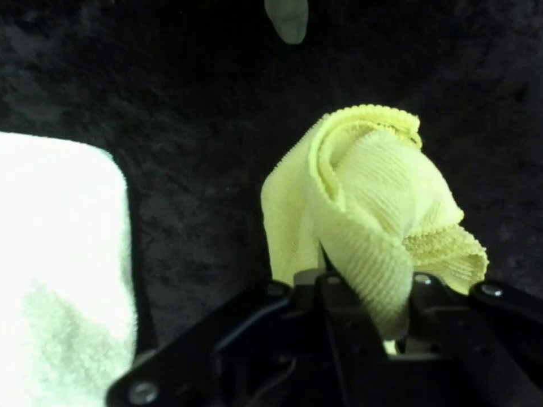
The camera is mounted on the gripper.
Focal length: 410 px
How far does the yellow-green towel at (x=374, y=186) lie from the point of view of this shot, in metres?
Looks like 0.143 metres.
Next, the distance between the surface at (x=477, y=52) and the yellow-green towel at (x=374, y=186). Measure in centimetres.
It's about 14.6 centimetres.
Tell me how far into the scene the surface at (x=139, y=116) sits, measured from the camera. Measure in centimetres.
It's roughly 23.3 centimetres from the lens.
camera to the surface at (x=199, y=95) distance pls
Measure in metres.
Approximately 0.233 metres.
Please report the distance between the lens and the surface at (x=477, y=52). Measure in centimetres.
It's about 23.4 centimetres away.
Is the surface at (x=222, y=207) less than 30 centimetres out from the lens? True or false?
True
